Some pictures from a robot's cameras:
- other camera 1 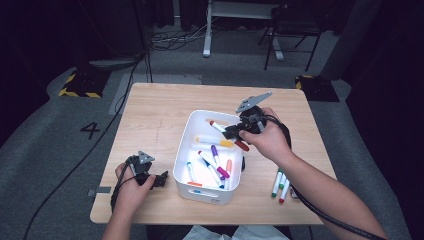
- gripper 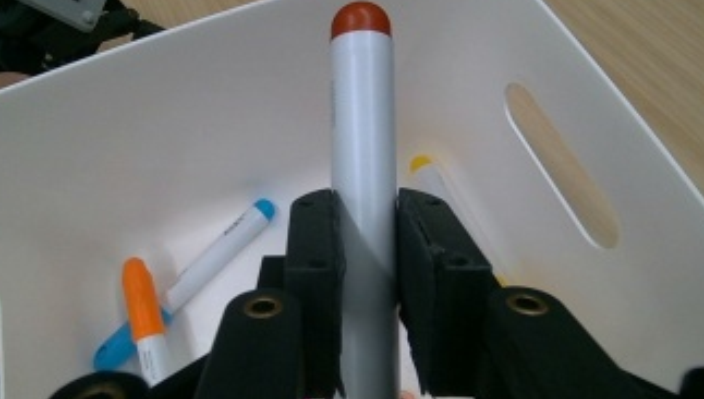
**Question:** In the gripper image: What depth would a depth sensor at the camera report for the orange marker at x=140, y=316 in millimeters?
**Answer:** 249mm

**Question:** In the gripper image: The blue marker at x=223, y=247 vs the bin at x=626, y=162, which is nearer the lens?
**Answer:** the bin

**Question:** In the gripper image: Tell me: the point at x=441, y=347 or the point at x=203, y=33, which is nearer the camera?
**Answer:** the point at x=441, y=347

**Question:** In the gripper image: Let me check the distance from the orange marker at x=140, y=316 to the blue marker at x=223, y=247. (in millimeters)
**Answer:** 61mm

